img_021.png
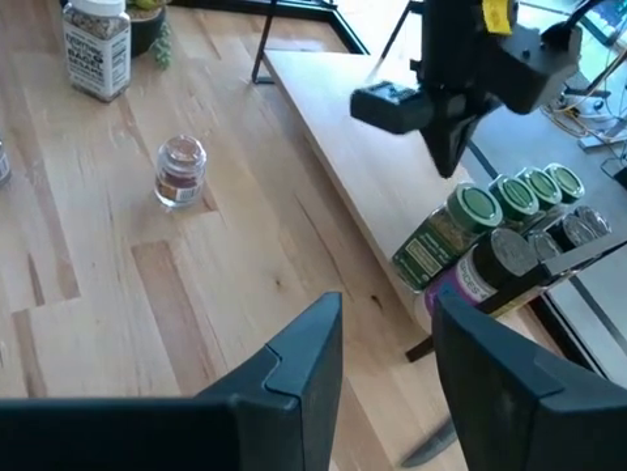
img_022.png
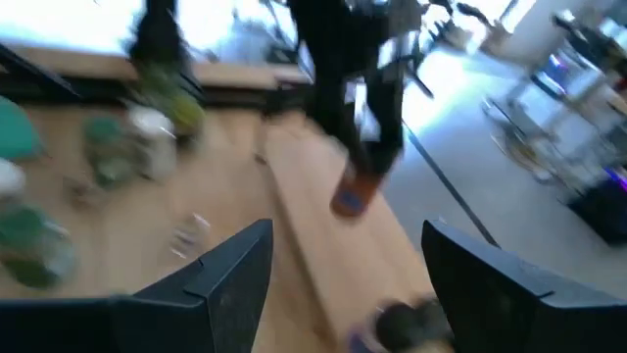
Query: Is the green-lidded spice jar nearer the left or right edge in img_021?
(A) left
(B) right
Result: B
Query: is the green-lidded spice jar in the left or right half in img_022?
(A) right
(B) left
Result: B
